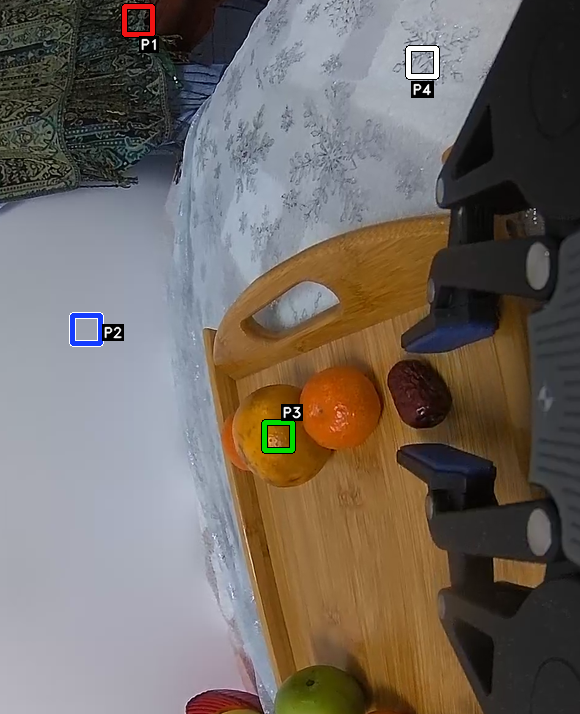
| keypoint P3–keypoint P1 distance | 65.7 cm |
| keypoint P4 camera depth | 16.9 cm |
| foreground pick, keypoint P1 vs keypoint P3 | keypoint P3 |
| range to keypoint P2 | 59.0 cm |
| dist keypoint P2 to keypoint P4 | 54.9 cm |
